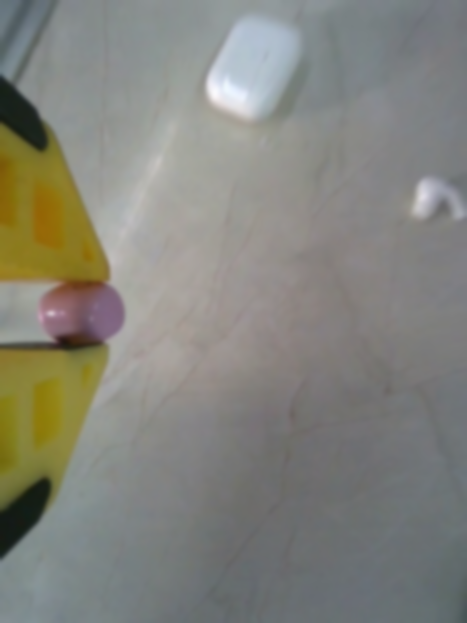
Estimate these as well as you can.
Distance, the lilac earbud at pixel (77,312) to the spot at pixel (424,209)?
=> 8.0 inches
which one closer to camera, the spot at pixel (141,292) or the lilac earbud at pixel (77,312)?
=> the lilac earbud at pixel (77,312)
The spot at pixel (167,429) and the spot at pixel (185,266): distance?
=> 3.7 inches
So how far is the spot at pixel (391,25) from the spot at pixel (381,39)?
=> 0.4 inches
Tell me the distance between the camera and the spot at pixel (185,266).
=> 8.8 inches
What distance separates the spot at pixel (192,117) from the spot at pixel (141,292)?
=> 4.4 inches
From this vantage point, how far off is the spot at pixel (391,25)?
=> 9.3 inches
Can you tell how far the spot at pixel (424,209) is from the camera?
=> 8.5 inches
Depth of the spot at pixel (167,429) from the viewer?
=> 8.4 inches
